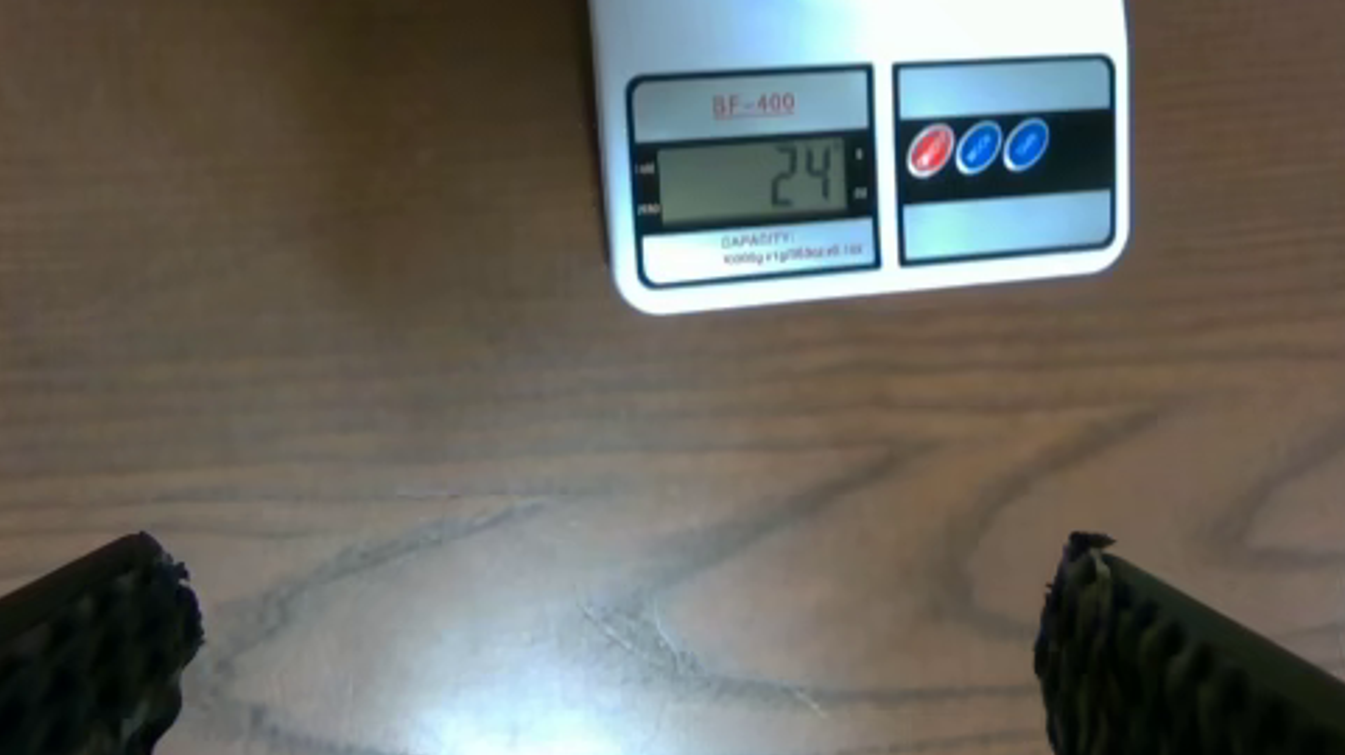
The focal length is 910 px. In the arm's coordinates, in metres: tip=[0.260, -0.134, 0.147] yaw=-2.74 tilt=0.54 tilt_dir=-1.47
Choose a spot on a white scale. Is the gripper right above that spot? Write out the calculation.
White scale: pixel (865, 62)
Going straight down, the gripper lands at: (523, 440)
Gap right in the picture ≈ 0.089 m
Gap up in the picture ≈ 0.102 m
Picture right, in the arm's axes = (cos(yaw), sin(yaw)) = (cos(-2.74), sin(-2.74)) = (-0.920, -0.391)
Picture up, in the arm's axes = (-sin(yaw), cos(yaw)) = (0.391, -0.920)
Move = gap right · picture right + gap up · picture up = 0.089 · (-0.920, -0.391) + 0.102 · (0.391, -0.920) = (-0.042, -0.129) m
Target = tip + move = (0.260, -0.134) + (-0.042, -0.129) = (0.218, -0.263) m
Distance to move = √((-0.042)² + (-0.129)²) = 0.136 m
Lined up (within 0.02 m)? 0.136 ≥ 0.02, so no
